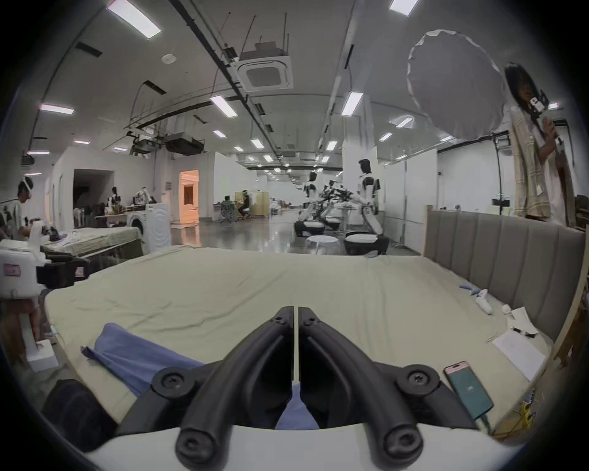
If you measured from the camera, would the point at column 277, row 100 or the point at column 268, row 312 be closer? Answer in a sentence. When the point at column 277, row 100 and the point at column 268, row 312 are compared by distance to the camera, the closer is the point at column 268, row 312.
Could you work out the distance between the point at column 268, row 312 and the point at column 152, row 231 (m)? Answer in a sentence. The straight-line distance between the point at column 268, row 312 and the point at column 152, row 231 is 2.7 m.
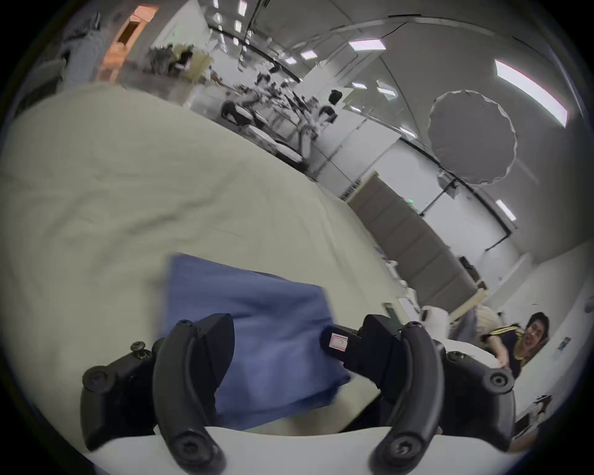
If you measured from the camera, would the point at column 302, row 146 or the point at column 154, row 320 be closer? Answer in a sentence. When the point at column 302, row 146 and the point at column 154, row 320 are compared by distance to the camera, the closer is the point at column 154, row 320.
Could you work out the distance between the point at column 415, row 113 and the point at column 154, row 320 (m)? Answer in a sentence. The straight-line distance between the point at column 415, row 113 and the point at column 154, row 320 is 9.6 m.
